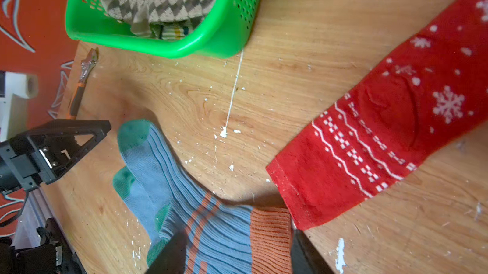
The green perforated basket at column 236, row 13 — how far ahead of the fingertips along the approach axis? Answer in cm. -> ~19cm
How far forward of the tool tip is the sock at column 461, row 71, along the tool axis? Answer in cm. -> ~10cm
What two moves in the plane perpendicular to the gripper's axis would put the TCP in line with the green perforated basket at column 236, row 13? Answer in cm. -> left by 1cm and up by 9cm
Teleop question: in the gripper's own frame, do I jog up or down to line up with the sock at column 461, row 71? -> up
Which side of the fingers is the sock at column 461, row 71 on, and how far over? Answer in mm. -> right by 169mm
